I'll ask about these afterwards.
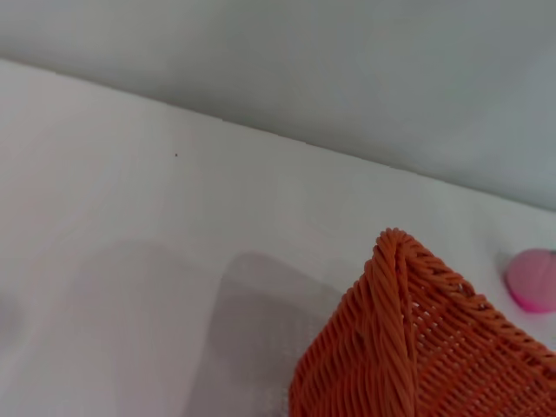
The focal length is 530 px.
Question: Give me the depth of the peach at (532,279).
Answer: 45.0 cm

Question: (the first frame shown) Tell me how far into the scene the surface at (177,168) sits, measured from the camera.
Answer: 38.0 cm

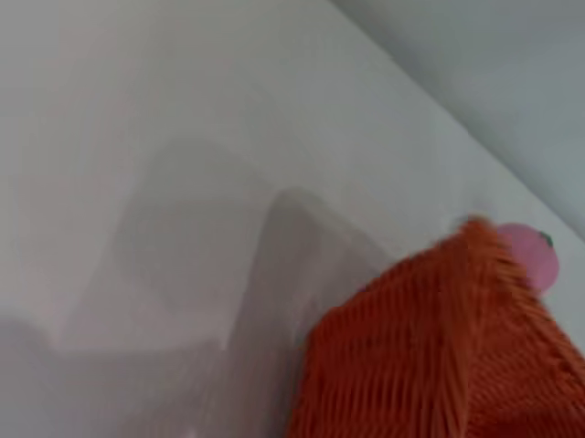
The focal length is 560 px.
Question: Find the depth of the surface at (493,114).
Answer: 47.1 cm

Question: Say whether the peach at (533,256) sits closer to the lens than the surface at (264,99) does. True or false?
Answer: false

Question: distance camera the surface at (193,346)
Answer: 23.7 cm

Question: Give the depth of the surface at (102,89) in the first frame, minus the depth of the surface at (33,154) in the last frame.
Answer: 19.2 cm

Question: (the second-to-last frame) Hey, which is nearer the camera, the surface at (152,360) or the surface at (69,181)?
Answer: the surface at (152,360)

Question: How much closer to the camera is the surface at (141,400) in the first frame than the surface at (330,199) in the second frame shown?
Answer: 5.5 cm

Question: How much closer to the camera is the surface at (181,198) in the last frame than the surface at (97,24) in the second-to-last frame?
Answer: 12.8 cm

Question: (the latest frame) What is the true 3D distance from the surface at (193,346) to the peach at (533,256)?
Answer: 27.2 cm

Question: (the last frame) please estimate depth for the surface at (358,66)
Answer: 39.1 cm

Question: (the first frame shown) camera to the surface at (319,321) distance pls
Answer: 34.9 cm

